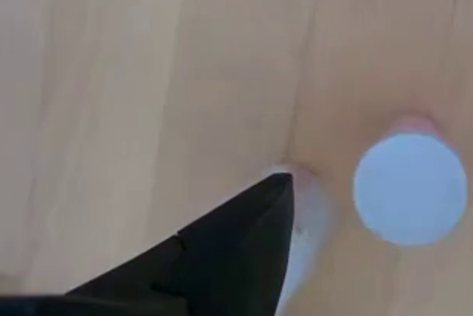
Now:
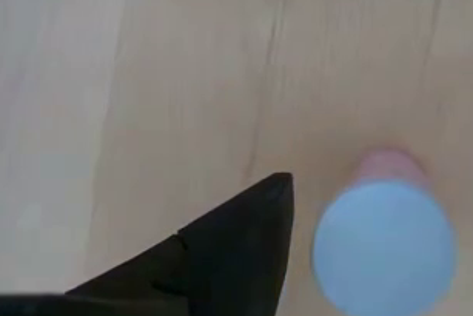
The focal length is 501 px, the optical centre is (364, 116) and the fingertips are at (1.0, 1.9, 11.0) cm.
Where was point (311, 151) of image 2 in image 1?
[346, 115]
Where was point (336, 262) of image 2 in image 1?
[373, 198]
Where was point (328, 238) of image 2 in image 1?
[366, 180]
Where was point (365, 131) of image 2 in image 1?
[393, 97]
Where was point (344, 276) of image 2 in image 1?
[379, 209]
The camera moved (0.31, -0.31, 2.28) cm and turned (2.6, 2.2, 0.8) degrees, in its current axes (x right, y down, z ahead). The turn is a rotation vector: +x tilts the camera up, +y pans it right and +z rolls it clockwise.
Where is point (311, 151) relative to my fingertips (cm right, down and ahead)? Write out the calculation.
Match in image 1: (346, 115)
Lens distortion: small
Without the rotation = (346, 115) rotated by (-2.6, -2.2, -0.8) degrees = (327, 138)
Shift in x = 327 − 311 = 16 px
Pixels from centre = 327 − 364 = -37 px
Depth = (focal length × move right − pixels from centre × move ahead) ÷ shift = (501 × 0.31 − (-37) × 2.28) ÷ 16 = (155.31 − (-84.36)) ÷ 16 = 239.67 ÷ 16 = 15.0 cm
Right of the camera = (x − centre x) × depth ÷ focal length = (311 − 364) × 15.0 ÷ 501 = -1.6 cm
Down from the camera = (y − centre y) × depth ÷ focal length = (151 − 116) × 15.0 ÷ 501 = 1.0 cm
Offset = (right, down, depth) − fingertips = (-1.6, 1.0, 15.0) − (1.0, 1.9, 11.0) = (-2.6, -0.9, 4.0) cm
Between the fingers? no
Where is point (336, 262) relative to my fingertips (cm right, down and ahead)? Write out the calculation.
Match in image 1: (373, 198)
Lens distortion: small
Without the rotation = (373, 198) rotated by (-2.6, -2.2, -0.8) degrees = (355, 222)
Shift in y = 222 − 262 = -40 px
Pixels from centre = 222 − 116 = 106 px
Depth = (focal length × move down − pixels from centre × move ahead) ÷ shift = (501 × (-0.31) − 106 × 2.28) ÷ (-40) = (-155.31 − 241.68) ÷ (-40) = -396.99 ÷ (-40) = 9.9 cm
Right of the camera = (x − centre x) × depth ÷ focal length = (336 − 364) × 9.9 ÷ 501 = -0.6 cm
Down from the camera = (y − centre y) × depth ÷ focal length = (262 − 116) × 9.9 ÷ 501 = 2.9 cm
Offset = (right, down, depth) − fingertips = (-0.6, 2.9, 9.9) − (1.0, 1.9, 11.0) = (-1.6, 1.0, -1.1) cm
Between the fingers? yes
